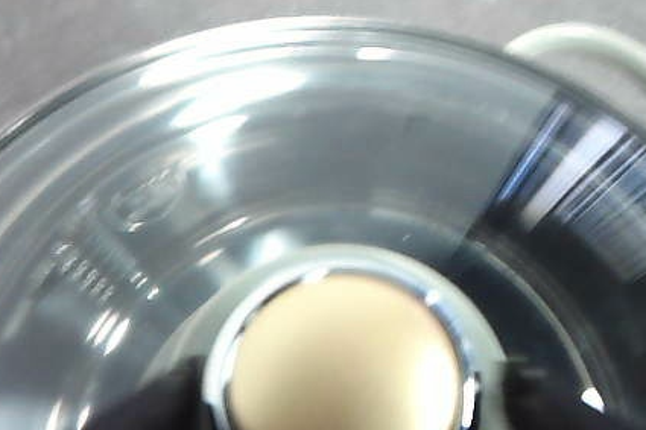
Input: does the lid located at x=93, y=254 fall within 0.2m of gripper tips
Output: yes
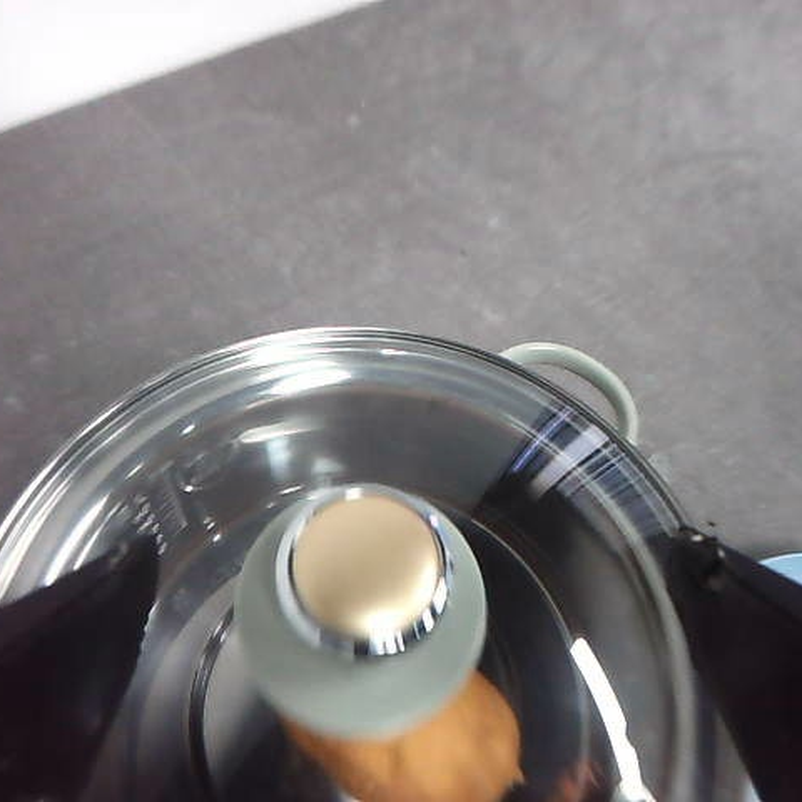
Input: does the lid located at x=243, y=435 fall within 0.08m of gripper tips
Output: no
